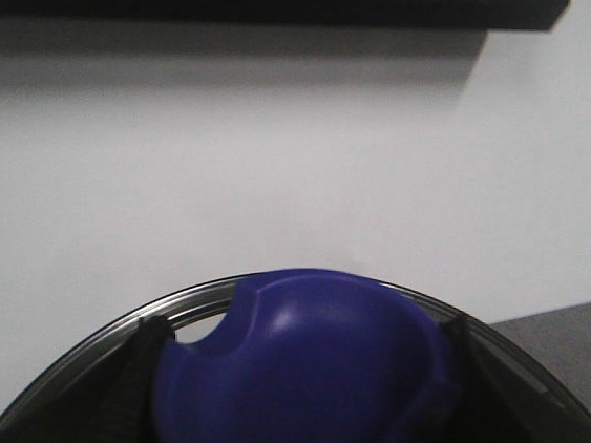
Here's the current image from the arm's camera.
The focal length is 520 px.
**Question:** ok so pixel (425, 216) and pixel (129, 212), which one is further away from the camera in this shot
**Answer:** pixel (425, 216)

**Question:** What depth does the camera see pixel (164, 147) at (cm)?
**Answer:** 36.5 centimeters

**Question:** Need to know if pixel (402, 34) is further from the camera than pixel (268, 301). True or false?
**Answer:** true

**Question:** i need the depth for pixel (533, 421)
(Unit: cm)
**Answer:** 7.6 centimeters

